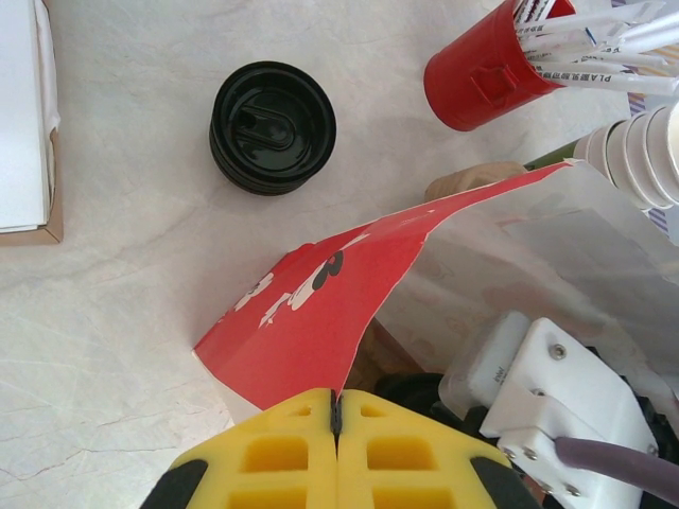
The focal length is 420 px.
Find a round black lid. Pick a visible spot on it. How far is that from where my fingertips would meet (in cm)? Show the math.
Where the fingertips would meet: at (337, 413), depth ≈ 9.3 cm
Round black lid: at (274, 127), depth ≈ 31.5 cm
Forward = object depth - fingertip depth = 31.5 - 9.3 = 22.2 cm
Right of the fingertips ≈ -4.6 cm
Down from the fingertips ≈ -13.2 cm
Total distance = sqrt(forward^2 + right^2 + down^2) = sqrt(22.2^2 + (-4.6)^2 + (-13.2)^2) = 26.2 cm
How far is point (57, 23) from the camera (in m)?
0.29
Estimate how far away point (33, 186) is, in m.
0.23
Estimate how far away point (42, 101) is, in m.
0.24
